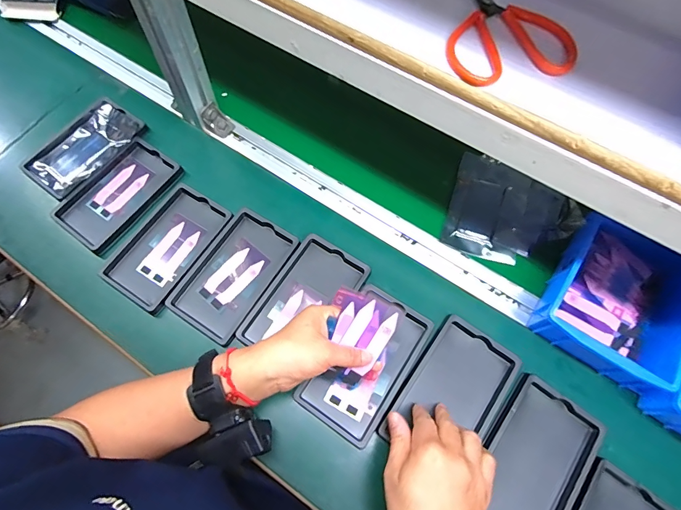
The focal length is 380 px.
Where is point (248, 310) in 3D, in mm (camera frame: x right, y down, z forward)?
(-110, 66, 447)

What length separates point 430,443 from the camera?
349mm

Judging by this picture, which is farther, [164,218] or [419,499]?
[164,218]

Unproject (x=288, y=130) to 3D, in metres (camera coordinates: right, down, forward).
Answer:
(-0.120, -0.282, 0.865)

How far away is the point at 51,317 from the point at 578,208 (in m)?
1.32

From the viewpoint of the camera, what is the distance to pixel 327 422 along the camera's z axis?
1.364 ft

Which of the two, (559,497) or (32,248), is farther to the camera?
(32,248)

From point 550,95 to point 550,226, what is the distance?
0.821 ft

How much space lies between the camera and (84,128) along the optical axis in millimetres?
533

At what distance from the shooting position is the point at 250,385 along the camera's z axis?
348 mm

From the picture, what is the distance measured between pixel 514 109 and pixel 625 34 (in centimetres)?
14.5

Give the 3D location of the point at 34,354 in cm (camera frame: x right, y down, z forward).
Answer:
(-90.3, 29.3, 106.8)

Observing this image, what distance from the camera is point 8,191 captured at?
501 mm

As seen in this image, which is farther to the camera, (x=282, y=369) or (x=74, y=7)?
(x=74, y=7)

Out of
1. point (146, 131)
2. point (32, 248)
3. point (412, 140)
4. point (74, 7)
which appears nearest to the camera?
point (32, 248)

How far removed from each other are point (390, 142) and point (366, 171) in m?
0.09

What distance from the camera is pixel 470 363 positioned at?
480mm

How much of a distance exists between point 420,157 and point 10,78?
79.1 centimetres

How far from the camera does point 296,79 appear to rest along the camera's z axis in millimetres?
796

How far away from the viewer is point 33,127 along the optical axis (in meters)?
0.54

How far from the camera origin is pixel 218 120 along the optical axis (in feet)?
1.80

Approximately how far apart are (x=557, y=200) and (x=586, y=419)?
271 mm

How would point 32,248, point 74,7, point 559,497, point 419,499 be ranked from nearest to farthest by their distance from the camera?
1. point 419,499
2. point 559,497
3. point 32,248
4. point 74,7
